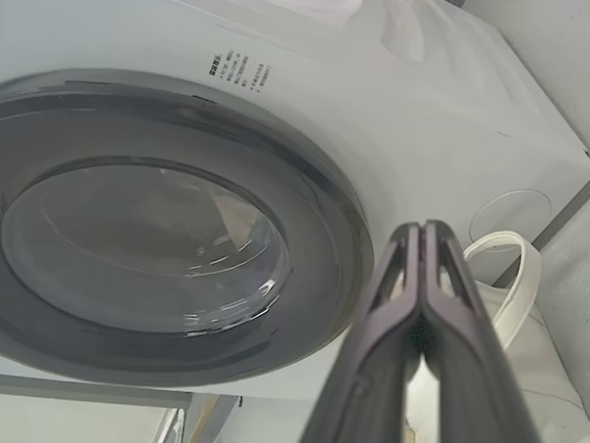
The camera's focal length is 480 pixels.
How far does the camera sit from point x=67, y=33? (Unit: cm) A rough figure will do.
=> 41
Depth estimate for point x=348, y=154, please. (Unit: cm) A rough figure will do.
=> 49
In this picture, how far from the camera is point x=166, y=366? (Unit: cm) A rough figure will do.
=> 72
From the camera, how far is point x=57, y=48? (Unit: cm) A rough figure will do.
=> 42
How far off is point x=568, y=178 from whoever took this picture? (Unit: cm) A rough figure will do.
=> 53
How far into the scene is point x=253, y=436, counting from the camera? (Unit: cm) A rough figure will do.
=> 181
Give the depth of point x=387, y=90 relative to the camera. (Unit: cm) A rough figure will do.
=> 44
